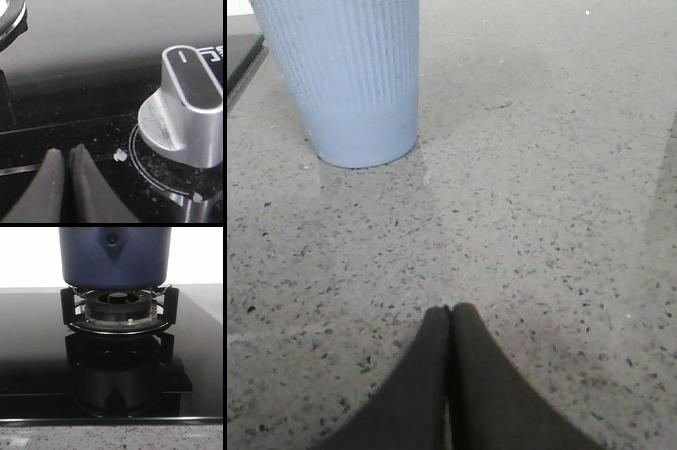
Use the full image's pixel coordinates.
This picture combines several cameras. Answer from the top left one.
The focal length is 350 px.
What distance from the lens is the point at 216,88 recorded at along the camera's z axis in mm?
139

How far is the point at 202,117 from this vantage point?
0.133 m

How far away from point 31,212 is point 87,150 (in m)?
0.090

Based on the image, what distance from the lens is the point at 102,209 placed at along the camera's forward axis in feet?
0.273

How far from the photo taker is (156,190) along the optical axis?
15.0cm

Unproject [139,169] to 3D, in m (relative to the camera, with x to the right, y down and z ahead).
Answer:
(0.012, 0.024, 0.157)

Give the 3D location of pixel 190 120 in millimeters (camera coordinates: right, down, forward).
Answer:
(28, 3, 135)

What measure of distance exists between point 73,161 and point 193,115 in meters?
0.050

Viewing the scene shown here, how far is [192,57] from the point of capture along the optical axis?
0.503 ft

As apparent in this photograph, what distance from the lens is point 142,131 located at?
154 millimetres

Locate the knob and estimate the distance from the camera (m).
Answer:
(192,106), 0.133 m

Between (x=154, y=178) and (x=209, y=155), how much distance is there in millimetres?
25

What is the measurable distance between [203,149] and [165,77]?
0.033m

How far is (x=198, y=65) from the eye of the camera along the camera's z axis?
14.9cm

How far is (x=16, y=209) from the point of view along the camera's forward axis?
0.254 feet
